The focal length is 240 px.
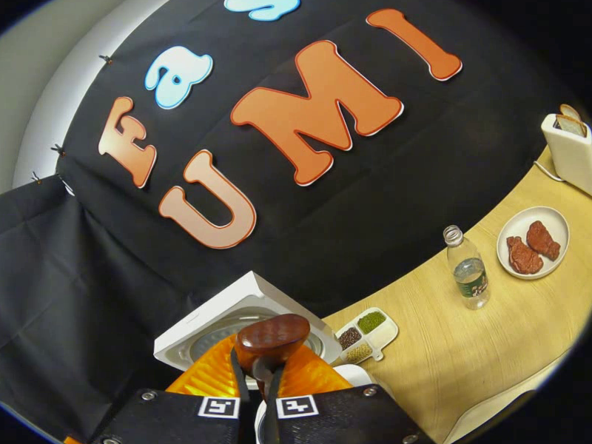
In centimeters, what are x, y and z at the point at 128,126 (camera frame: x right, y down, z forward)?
(-57.0, -39.5, 62.2)

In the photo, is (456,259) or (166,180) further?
(166,180)

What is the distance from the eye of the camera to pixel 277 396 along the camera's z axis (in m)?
0.070

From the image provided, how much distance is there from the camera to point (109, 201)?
0.758m

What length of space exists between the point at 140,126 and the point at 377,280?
0.987 meters

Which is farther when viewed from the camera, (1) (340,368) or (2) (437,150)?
(2) (437,150)

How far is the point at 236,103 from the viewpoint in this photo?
56.3 centimetres

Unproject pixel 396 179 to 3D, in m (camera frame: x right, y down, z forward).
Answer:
(0.278, -0.130, 0.605)

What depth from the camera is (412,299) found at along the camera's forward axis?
1.787 ft

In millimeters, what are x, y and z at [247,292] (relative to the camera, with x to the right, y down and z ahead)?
(-47, 82, 229)

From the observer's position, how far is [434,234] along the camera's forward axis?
0.653 metres

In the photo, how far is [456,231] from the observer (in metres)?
0.331

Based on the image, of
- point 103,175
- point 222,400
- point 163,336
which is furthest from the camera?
point 103,175

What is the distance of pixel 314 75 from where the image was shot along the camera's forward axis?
508mm

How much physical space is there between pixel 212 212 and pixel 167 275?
0.405 m

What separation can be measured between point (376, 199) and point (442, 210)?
8.80 inches

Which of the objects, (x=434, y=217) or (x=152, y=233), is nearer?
(x=434, y=217)

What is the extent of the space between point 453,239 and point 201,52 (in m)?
0.815

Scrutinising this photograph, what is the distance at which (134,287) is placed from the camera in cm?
71.6

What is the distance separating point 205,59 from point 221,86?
0.130 meters

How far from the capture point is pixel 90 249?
0.670 meters

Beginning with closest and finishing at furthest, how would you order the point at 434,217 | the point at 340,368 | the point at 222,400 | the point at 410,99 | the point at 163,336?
the point at 222,400
the point at 163,336
the point at 340,368
the point at 410,99
the point at 434,217

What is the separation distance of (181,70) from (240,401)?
828 millimetres
